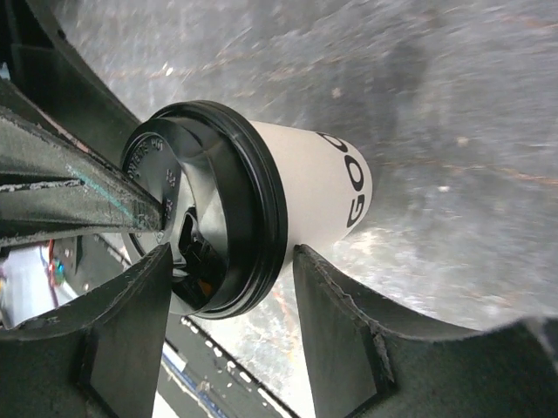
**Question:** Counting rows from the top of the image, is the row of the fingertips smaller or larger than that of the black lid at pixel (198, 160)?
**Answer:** Larger

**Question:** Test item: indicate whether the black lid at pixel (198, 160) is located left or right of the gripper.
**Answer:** Left

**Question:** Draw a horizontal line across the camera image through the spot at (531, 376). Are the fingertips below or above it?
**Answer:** Above

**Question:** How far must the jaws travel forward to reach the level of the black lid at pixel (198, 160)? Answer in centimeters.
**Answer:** 1.1 cm

